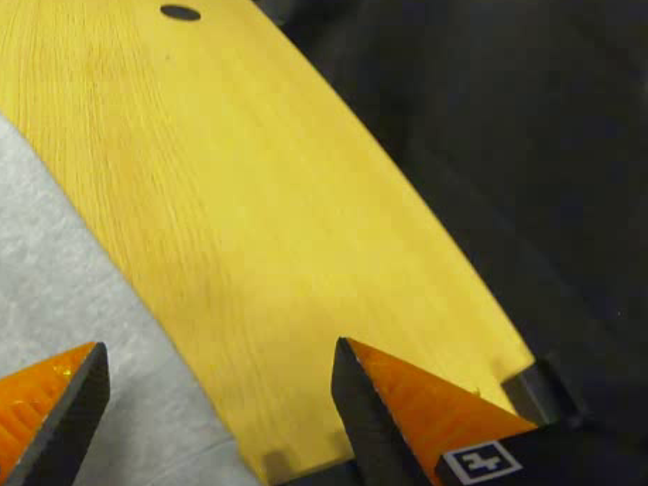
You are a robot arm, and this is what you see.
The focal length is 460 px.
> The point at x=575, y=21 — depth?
roughly 47.8 centimetres
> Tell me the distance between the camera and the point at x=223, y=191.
roughly 30.5 centimetres
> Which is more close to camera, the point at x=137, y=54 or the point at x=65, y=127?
the point at x=65, y=127
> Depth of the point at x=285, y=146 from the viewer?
roughly 36.9 centimetres
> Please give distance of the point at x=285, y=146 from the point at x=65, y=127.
roughly 18.0 centimetres
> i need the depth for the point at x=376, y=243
roughly 32.7 centimetres
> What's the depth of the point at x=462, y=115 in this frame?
roughly 64.2 centimetres
